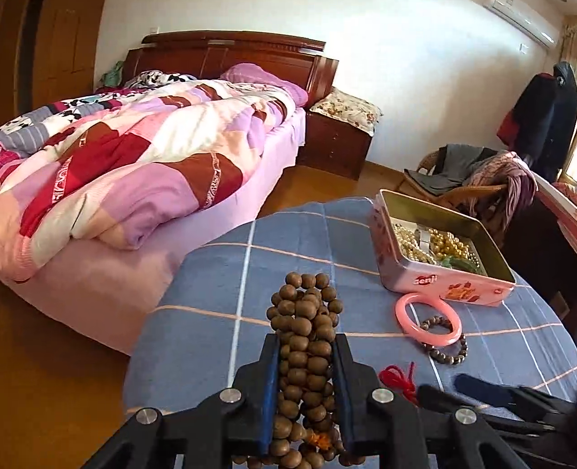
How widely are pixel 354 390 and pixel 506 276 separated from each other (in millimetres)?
370

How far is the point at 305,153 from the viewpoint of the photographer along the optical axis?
7.164 feet

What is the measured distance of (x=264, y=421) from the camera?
0.209 feet

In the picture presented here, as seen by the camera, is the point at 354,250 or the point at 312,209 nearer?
the point at 354,250

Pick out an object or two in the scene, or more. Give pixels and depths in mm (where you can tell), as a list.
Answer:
- bundled wooden bead strand [304,321]
- blue cloth table [219,285]: 240 mm

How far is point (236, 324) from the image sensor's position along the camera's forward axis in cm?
21.3

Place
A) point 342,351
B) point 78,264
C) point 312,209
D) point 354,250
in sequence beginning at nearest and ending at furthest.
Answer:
1. point 342,351
2. point 354,250
3. point 312,209
4. point 78,264

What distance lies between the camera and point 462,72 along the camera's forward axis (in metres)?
1.82

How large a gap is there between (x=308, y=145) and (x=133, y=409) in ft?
7.17

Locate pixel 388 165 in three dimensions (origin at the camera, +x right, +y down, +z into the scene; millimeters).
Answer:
(926, -668, 2459)

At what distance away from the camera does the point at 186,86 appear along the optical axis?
1342mm

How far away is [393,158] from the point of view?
2411 millimetres

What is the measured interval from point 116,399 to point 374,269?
2.465 feet

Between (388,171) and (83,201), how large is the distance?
250.4cm

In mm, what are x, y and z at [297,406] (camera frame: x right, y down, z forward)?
(3, 64, 90)

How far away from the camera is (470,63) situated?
1.75 meters

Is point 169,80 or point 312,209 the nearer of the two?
point 312,209

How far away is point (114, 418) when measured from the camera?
1.690 ft
